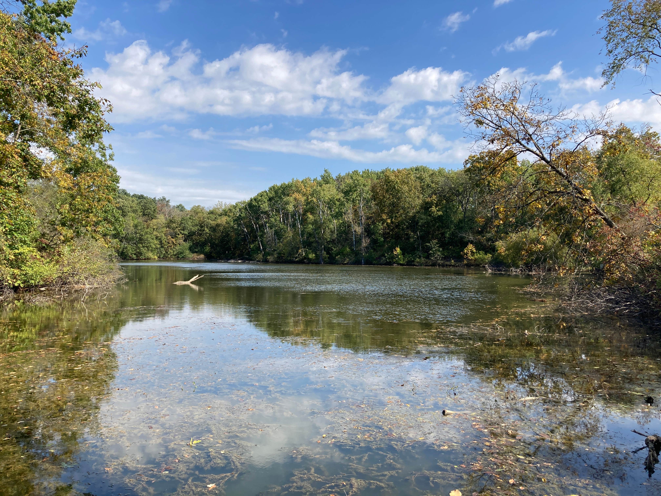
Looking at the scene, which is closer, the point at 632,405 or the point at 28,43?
the point at 632,405

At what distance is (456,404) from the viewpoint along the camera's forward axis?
7195 millimetres

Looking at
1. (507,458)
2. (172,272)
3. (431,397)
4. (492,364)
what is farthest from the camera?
(172,272)

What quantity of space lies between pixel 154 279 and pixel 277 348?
31.1 m

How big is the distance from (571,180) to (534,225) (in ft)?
6.23

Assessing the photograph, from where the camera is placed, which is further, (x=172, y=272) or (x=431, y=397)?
(x=172, y=272)

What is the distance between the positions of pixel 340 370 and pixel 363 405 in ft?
7.70

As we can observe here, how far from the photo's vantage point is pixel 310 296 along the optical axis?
993 inches

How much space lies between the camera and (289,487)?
4727mm

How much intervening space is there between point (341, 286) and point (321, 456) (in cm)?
2671

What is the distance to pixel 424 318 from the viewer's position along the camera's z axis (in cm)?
1681

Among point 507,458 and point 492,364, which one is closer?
point 507,458

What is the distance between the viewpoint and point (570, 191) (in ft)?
41.9

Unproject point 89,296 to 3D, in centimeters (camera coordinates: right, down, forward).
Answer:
(-1483, 298, 2450)

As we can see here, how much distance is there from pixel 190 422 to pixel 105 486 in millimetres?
1835

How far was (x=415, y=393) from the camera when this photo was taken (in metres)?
7.80

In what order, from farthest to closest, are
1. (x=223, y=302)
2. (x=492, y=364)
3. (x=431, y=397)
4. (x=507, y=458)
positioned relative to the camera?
(x=223, y=302), (x=492, y=364), (x=431, y=397), (x=507, y=458)

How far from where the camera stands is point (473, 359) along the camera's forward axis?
1024 centimetres

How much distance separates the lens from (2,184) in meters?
11.5

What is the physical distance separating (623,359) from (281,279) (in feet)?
106

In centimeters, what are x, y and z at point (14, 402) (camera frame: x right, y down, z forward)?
(-578, 281, 729)

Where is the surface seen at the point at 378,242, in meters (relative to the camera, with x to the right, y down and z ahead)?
(9.31, -1.03, 76.94)

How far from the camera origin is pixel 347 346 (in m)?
12.1
